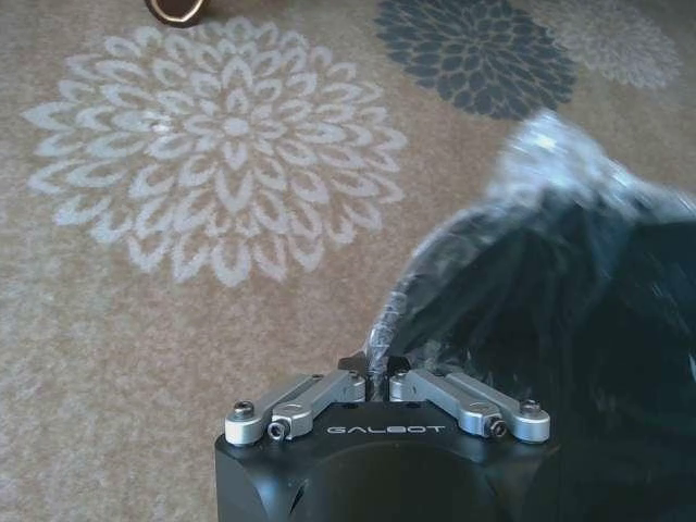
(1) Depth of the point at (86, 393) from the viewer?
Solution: 36.8 cm
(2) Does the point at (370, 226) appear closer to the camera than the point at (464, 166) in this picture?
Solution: Yep
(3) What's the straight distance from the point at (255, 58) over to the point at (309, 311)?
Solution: 39.5 cm
